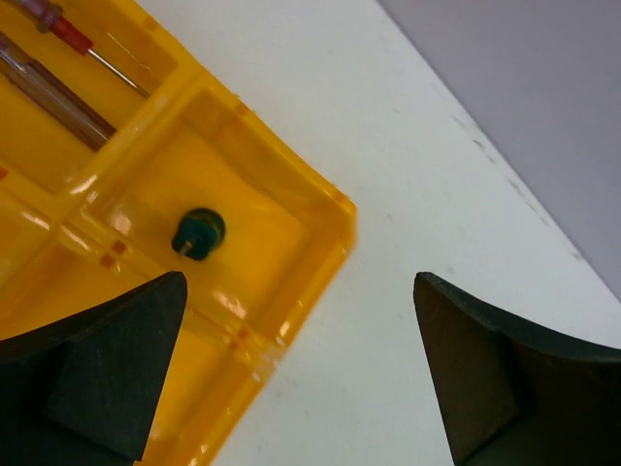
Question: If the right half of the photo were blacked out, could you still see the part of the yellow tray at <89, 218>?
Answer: yes

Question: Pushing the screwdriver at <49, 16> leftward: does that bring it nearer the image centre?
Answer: no

